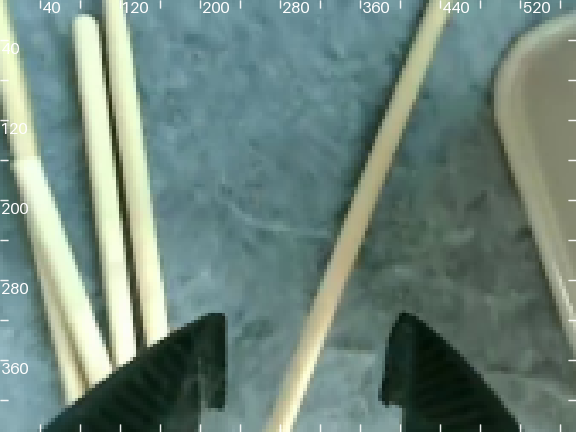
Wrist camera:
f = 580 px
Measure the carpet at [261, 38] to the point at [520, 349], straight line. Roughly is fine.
11 cm
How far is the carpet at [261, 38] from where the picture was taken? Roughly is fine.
14 cm
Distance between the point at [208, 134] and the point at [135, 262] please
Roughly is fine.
3 cm
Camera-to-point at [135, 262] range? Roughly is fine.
14 cm
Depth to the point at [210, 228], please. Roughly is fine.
14 cm
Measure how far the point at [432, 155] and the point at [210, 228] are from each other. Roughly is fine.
6 cm
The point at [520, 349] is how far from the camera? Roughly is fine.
16 cm
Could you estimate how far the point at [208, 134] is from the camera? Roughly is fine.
14 cm
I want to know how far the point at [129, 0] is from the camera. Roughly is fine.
13 cm
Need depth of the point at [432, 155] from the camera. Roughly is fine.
15 cm
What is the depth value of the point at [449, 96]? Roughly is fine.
15 cm
